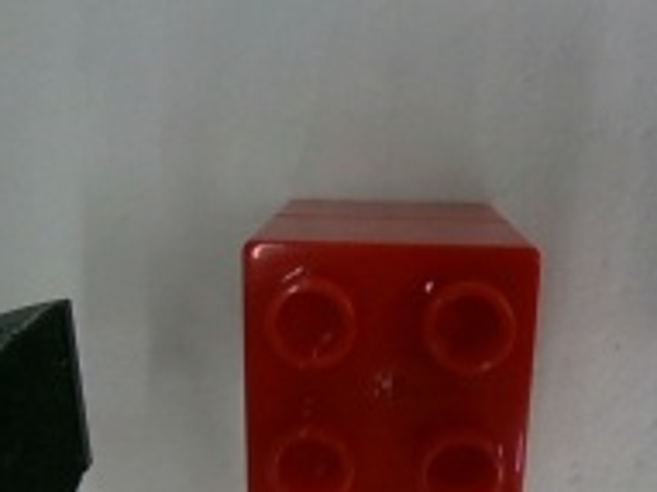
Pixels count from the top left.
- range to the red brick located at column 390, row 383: 3 in.
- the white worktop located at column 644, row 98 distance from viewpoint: 5 in.
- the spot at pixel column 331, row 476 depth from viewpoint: 3 in.
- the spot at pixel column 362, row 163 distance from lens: 5 in.
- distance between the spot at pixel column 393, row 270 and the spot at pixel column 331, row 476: 1 in.
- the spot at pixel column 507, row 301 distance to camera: 3 in.
